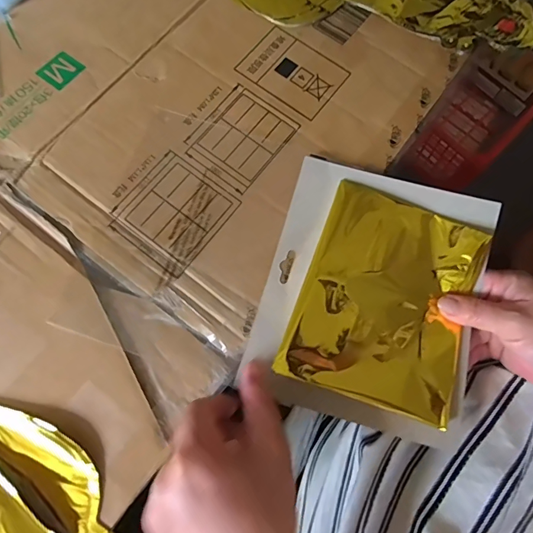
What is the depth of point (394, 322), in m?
0.304
